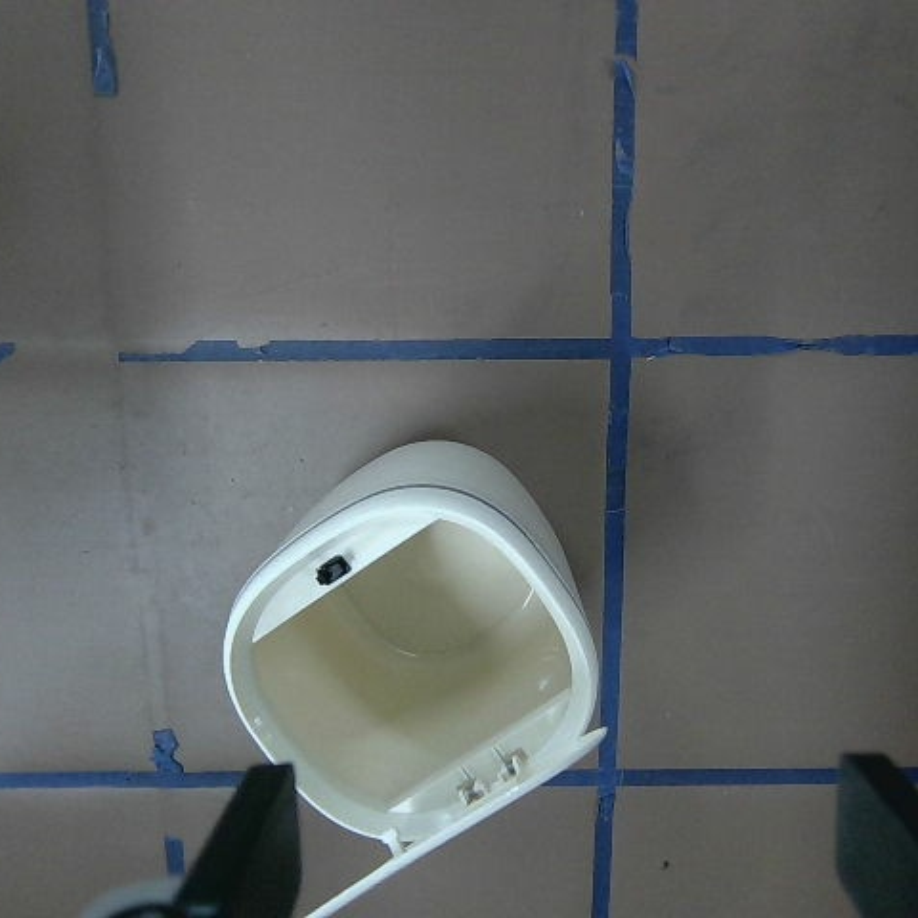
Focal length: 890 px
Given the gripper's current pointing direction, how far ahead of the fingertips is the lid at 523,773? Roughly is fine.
7 in
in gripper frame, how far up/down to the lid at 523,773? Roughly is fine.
3 in down
